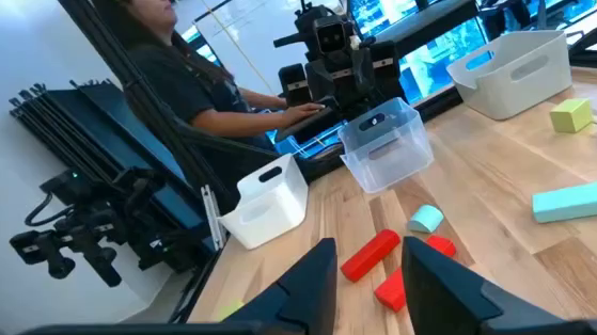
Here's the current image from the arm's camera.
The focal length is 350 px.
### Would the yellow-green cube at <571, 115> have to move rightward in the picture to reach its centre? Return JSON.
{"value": "no"}

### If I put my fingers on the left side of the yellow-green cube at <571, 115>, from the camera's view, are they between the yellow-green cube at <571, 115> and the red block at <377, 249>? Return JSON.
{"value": "yes"}

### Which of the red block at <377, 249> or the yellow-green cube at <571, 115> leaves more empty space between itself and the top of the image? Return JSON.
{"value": "the red block"}

